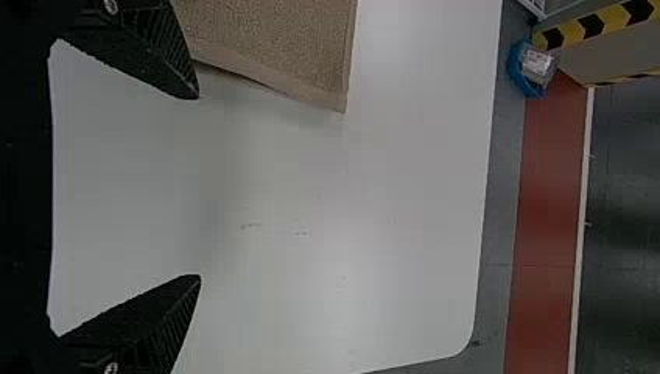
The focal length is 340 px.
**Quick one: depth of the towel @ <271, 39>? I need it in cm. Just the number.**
28.8

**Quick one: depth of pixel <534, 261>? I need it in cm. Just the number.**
213.2

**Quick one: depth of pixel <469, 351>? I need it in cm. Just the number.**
178.5

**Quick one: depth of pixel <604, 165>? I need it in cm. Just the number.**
272.3

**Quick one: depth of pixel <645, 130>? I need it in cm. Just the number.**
325.8

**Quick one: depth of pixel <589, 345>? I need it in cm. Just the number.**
254.7

